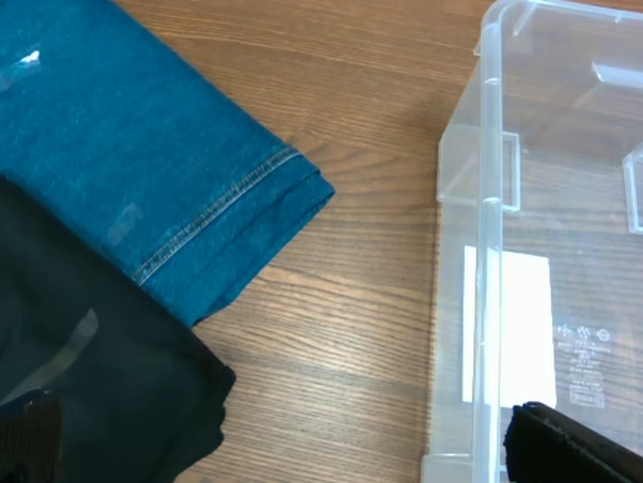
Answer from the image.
<question>How far apart are the fingertips and the black cloth at x=12, y=290?</question>
<answer>28.4 cm</answer>
<question>lateral/vertical alignment correction for the blue cloth at x=67, y=104</question>
<answer>left: 16.6 cm, up: 1.4 cm</answer>
<question>Measured only along the gripper's pointing direction, how far away from the fingertips is the blue cloth at x=67, y=104?</question>
<answer>29.6 cm</answer>
